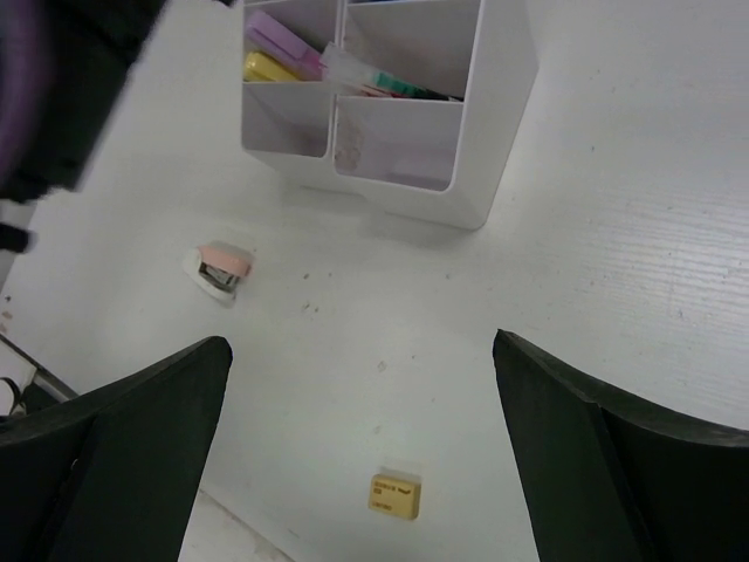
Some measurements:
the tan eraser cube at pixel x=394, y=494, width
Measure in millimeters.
22 millimeters
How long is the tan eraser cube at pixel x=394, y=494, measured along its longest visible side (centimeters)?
3.4 centimeters
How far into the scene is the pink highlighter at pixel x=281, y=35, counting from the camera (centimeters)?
33.3 centimeters
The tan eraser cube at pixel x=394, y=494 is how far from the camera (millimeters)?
307 millimeters
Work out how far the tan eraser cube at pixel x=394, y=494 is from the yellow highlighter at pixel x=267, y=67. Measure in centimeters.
32.1 centimeters
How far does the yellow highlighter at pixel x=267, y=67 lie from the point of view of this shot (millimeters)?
347 millimeters
